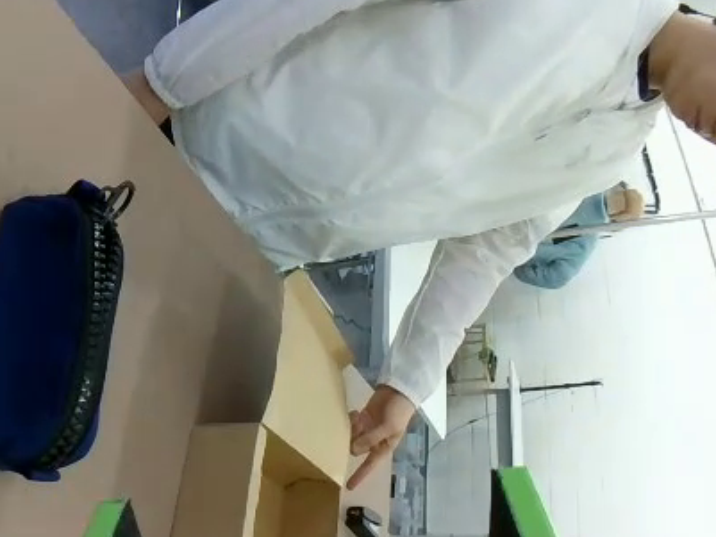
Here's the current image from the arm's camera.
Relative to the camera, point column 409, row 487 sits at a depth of three thousand nine hundred fourteen millimetres.
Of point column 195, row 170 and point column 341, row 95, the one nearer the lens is point column 341, row 95.
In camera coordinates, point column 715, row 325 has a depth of four thousand ninety-three millimetres.
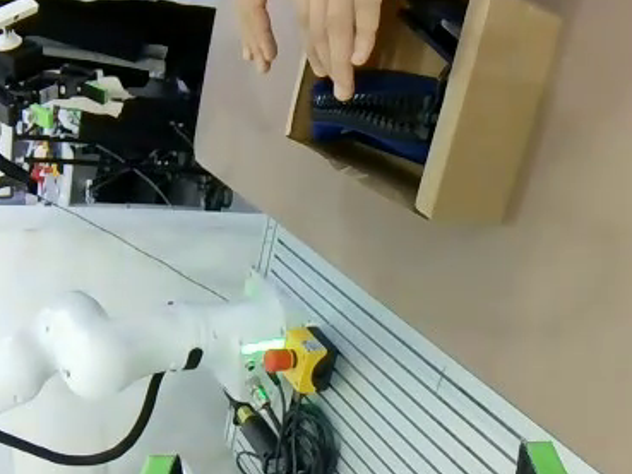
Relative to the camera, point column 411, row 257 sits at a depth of six hundred one millimetres.
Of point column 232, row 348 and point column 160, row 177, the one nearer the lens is point column 232, row 348.
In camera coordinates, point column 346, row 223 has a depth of six hundred ninety-six millimetres.
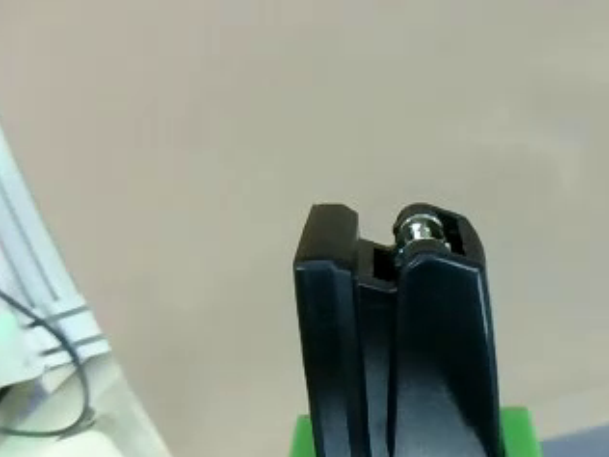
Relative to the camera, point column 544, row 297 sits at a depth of three hundred fifty-seven millimetres.
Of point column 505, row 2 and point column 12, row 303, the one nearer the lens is point column 505, row 2.
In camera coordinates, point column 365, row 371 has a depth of one hundred seventeen millimetres.
